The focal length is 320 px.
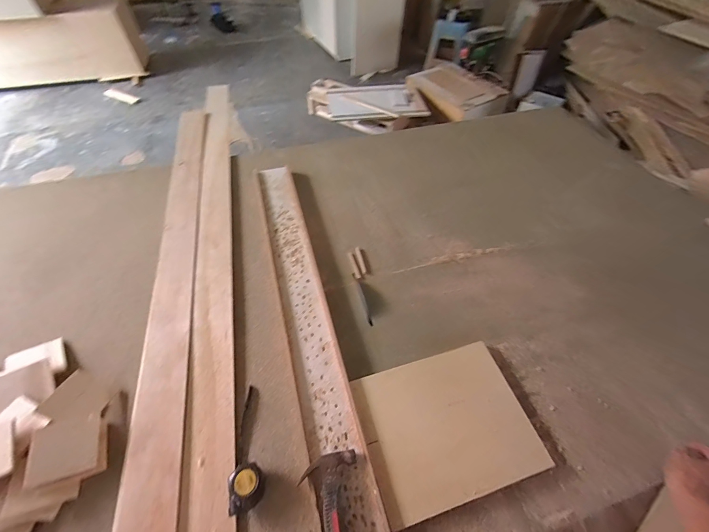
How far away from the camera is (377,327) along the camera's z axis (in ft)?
2.443

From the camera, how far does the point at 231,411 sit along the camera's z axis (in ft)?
2.032

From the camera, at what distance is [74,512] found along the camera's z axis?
0.516 m

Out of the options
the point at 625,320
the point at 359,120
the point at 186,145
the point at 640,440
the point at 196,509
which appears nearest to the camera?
the point at 196,509

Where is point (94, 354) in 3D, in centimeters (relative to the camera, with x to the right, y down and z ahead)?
(-55.7, 19.0, 67.8)

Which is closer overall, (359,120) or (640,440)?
(640,440)

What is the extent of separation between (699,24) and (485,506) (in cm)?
260.6

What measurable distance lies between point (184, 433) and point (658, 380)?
3.148 ft

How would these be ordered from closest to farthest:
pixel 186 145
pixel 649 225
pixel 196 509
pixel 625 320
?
pixel 196 509
pixel 625 320
pixel 649 225
pixel 186 145

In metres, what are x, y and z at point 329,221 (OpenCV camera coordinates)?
(-0.073, -0.131, 0.939)

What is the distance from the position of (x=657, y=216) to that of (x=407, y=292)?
0.786 m

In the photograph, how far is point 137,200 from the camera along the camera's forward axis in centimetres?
94.1

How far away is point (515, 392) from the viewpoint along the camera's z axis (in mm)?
649

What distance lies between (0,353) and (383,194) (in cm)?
97.7

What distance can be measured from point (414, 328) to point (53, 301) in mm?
846

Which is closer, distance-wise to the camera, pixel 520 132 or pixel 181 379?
pixel 181 379

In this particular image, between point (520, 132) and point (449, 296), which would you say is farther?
point (520, 132)

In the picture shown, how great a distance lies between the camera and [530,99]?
2332 millimetres

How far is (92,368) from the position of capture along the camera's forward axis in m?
0.658

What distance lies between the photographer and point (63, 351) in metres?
0.675

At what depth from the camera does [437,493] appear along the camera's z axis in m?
0.549

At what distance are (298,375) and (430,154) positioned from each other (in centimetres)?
102.6

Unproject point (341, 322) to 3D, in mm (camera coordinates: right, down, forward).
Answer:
(-30, 130, 732)
